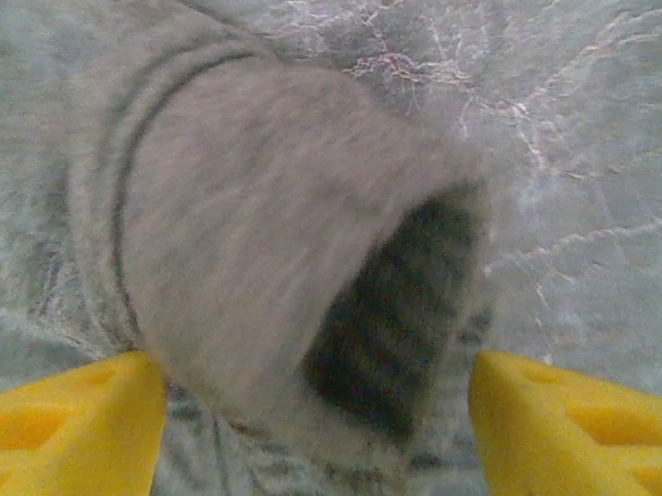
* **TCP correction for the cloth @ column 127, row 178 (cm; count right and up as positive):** [-4.3, +2.5]
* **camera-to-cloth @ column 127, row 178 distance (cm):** 11.2
